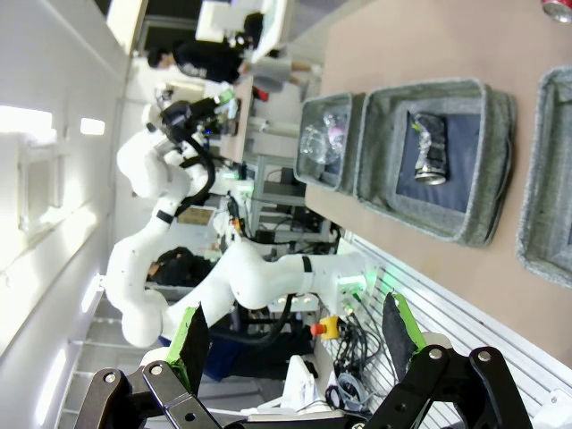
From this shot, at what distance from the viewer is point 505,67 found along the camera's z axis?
360mm

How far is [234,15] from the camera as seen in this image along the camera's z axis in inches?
154.61

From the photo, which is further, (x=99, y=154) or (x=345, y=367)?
(x=99, y=154)

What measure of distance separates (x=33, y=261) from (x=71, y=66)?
2.08 metres

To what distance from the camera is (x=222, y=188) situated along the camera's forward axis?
2.30 metres

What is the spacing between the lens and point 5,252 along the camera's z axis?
1701 millimetres

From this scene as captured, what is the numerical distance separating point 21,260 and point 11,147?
0.85 m

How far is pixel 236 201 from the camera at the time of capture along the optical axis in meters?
2.33

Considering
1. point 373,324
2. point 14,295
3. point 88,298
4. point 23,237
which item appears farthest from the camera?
point 88,298

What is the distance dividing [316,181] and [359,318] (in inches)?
16.68

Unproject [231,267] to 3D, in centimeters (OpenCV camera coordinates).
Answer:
(-13.5, 11.5, 82.5)

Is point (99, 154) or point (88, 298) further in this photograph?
point (99, 154)

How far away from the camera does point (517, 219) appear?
1.170 feet

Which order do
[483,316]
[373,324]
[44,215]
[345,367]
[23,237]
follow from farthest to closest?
[44,215]
[23,237]
[345,367]
[373,324]
[483,316]

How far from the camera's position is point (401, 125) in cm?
58.6

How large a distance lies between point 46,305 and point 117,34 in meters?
4.53

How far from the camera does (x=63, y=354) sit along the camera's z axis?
266.6 centimetres

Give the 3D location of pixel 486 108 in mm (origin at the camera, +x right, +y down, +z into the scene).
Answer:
(247, -140, 332)

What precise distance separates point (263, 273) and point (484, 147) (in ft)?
1.96

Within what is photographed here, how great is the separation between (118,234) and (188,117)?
17.155ft

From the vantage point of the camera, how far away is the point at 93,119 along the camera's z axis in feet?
12.06

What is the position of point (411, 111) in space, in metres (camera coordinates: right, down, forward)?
(0.236, -0.208, 0.557)

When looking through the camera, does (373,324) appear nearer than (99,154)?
Yes
